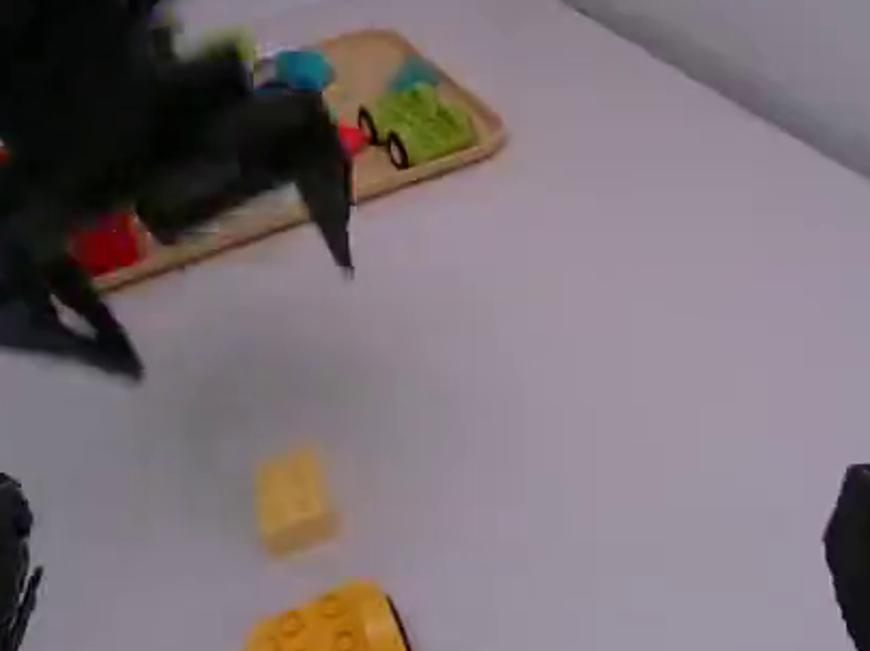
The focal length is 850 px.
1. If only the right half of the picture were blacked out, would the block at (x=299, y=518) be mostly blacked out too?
No
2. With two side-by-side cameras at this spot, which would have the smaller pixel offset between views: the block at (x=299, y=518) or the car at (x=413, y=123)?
The car
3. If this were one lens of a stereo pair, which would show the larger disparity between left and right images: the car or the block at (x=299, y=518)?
The block
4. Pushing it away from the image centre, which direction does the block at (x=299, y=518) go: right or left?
Left
